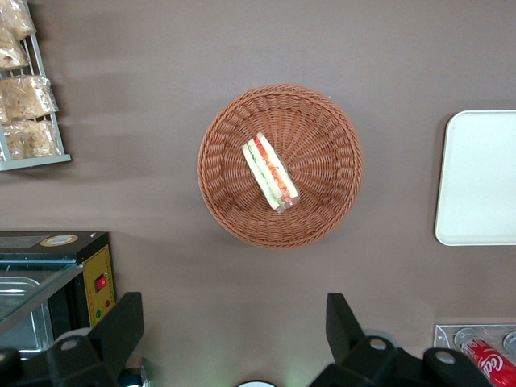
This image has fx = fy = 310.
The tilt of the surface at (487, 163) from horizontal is 0°.
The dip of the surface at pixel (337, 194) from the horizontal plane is 55°.
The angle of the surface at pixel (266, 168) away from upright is 49°.
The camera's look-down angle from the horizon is 78°.
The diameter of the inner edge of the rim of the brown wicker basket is 27.5 centimetres.
